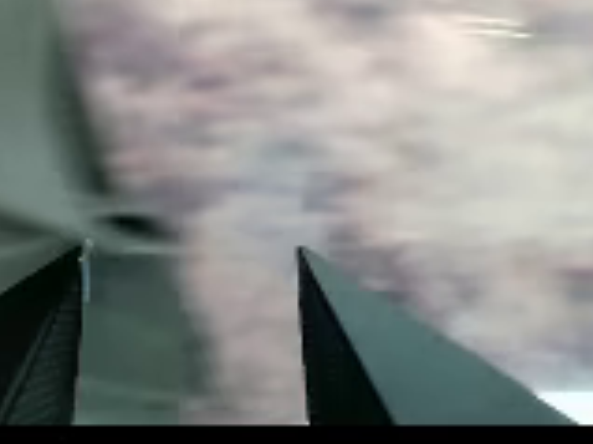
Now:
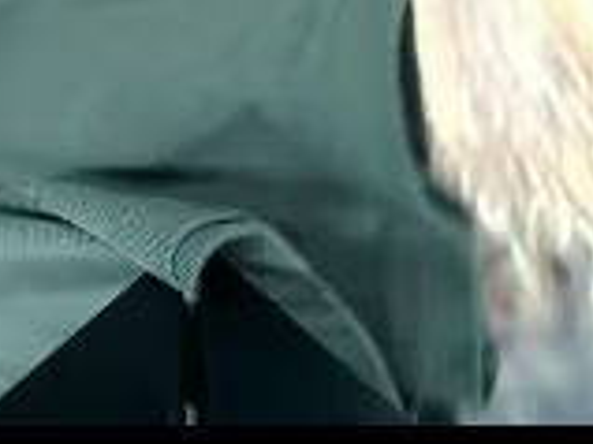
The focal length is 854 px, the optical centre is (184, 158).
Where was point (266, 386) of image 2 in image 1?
on the gripper
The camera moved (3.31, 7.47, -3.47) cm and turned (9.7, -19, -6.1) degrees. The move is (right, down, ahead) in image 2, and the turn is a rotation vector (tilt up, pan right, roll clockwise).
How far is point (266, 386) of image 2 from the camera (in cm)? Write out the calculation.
Same point in image 1: it moves with the camera, so can't triangulate
Depth: about 13.0 cm
